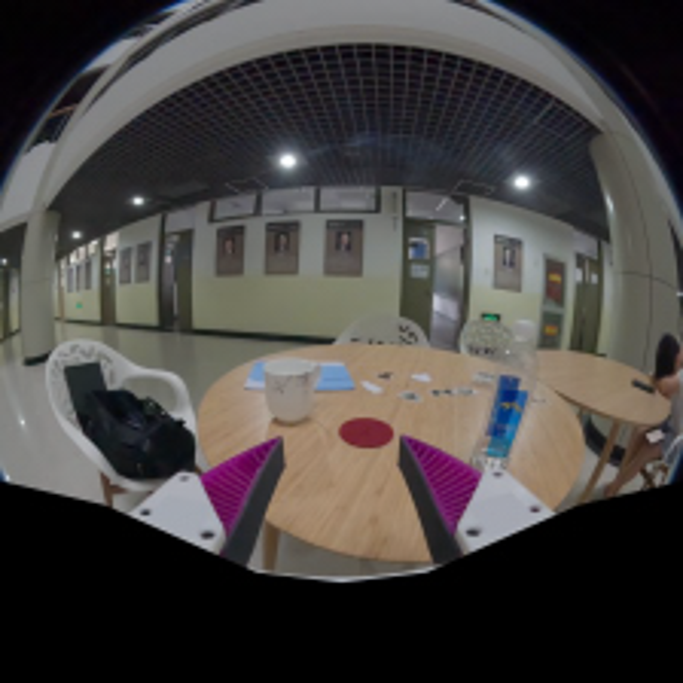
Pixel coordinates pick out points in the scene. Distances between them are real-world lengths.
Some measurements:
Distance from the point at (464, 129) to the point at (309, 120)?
1.39 meters
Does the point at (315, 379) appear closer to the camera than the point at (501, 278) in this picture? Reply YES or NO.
YES
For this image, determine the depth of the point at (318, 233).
3.71 meters
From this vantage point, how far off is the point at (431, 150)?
2.14 meters
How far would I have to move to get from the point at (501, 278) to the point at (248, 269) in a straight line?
3.93 meters
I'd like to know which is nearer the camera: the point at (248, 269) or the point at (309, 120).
The point at (309, 120)
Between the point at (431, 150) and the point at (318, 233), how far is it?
2.06 meters
